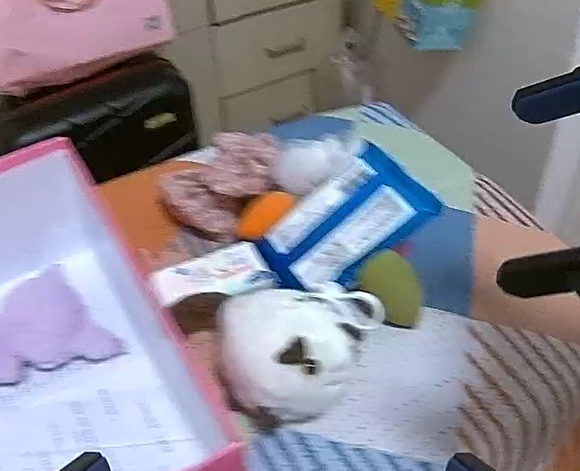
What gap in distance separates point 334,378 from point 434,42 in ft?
2.784

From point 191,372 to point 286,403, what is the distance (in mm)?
80

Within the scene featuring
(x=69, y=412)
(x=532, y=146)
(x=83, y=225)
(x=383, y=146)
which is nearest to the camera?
(x=69, y=412)

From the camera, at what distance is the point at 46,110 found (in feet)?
3.066

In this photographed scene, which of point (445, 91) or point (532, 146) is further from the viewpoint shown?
point (445, 91)

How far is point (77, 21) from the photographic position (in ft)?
2.989

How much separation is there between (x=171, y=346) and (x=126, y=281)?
0.266 feet

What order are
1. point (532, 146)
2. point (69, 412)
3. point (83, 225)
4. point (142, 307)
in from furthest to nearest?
point (532, 146), point (83, 225), point (69, 412), point (142, 307)

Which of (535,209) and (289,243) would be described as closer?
(289,243)

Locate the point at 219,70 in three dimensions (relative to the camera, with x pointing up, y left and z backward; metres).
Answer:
(0.372, 0.152, -1.295)

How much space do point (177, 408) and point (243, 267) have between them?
4.62 inches

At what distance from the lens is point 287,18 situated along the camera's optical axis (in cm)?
131.3

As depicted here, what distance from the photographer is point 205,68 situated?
1.271 metres

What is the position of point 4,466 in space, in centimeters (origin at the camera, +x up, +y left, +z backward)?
(-14.0, 18.0, -32.3)

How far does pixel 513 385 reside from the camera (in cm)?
36.7

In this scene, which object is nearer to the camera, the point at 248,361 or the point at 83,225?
the point at 248,361

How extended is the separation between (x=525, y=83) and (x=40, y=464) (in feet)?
3.096

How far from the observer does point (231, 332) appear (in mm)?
341

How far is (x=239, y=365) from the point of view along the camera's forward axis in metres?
0.328

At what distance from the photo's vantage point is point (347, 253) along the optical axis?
411mm

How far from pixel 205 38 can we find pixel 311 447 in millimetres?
1059

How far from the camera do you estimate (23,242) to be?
0.429 metres

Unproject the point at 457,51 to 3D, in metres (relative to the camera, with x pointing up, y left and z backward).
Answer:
(0.364, -0.323, -1.096)
